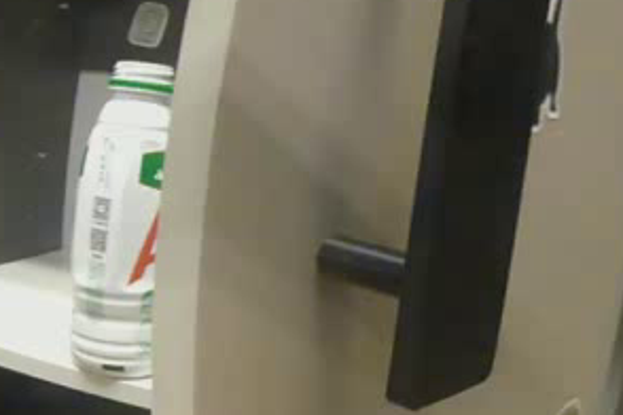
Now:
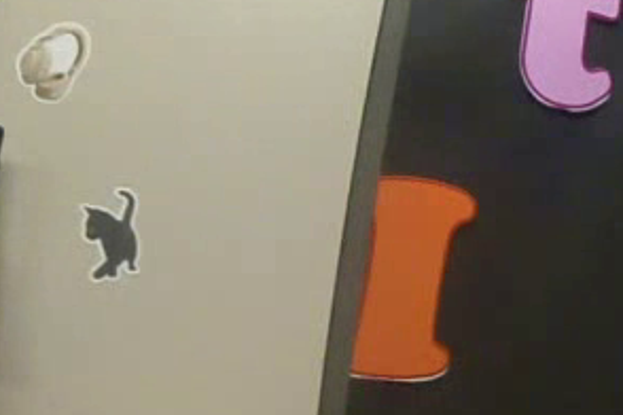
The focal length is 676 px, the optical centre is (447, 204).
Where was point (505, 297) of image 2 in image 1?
out of view
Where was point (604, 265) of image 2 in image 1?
out of view
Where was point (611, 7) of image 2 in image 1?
out of view
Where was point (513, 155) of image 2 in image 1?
out of view
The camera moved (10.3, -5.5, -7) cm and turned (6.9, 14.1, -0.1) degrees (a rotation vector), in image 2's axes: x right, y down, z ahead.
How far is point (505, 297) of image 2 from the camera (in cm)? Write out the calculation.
Match in image 1: out of view, so can't triangulate
Depth by eye ≈ 98.0 cm
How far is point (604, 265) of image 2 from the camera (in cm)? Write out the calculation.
Match in image 1: out of view, so can't triangulate
Depth by eye ≈ 101.3 cm
